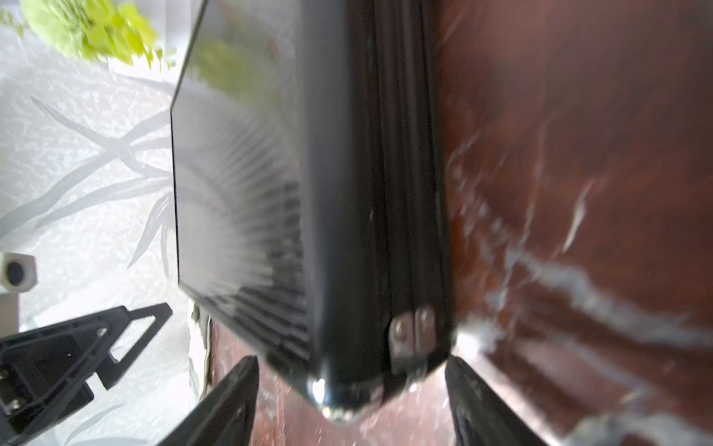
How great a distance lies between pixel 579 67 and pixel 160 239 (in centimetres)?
67.0

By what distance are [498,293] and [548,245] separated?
2.3cm

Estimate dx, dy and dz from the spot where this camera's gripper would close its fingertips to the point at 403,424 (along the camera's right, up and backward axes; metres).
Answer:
(0.028, -0.046, -0.035)

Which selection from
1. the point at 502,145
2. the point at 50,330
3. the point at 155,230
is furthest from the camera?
the point at 155,230

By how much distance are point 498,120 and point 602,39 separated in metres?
0.030

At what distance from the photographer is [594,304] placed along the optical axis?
0.074 meters

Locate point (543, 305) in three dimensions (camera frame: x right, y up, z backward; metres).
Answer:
(0.065, -0.025, -0.084)

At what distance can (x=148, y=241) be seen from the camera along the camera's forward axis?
52.8cm

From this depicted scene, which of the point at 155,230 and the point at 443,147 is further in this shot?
the point at 155,230

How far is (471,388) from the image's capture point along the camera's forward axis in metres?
0.075

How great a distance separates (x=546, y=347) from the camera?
3.29 inches

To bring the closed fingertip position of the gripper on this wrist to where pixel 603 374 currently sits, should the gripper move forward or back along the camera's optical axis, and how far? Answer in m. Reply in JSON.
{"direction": "back", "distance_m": 0.022}

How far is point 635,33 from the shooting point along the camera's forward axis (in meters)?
0.067

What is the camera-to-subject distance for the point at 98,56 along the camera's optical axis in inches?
9.64

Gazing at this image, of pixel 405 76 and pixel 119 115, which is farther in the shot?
pixel 119 115

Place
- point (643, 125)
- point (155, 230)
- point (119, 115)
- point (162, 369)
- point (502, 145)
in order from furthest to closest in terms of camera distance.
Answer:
1. point (162, 369)
2. point (155, 230)
3. point (119, 115)
4. point (502, 145)
5. point (643, 125)

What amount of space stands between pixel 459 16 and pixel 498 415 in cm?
13.0

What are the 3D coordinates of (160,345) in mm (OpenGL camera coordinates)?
(-425, -255, -568)

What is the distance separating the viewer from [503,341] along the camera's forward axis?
0.093 meters

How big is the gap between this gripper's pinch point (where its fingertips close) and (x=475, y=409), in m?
0.043

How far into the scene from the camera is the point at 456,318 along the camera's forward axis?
10.7 cm

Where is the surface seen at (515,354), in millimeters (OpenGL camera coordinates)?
(60, -44, -90)

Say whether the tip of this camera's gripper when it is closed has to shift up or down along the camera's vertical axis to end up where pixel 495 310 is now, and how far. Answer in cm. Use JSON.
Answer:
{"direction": "up", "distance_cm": 2.0}

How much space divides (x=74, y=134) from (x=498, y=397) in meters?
0.669

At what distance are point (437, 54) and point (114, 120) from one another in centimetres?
60.8

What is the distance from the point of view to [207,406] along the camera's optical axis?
0.068 m
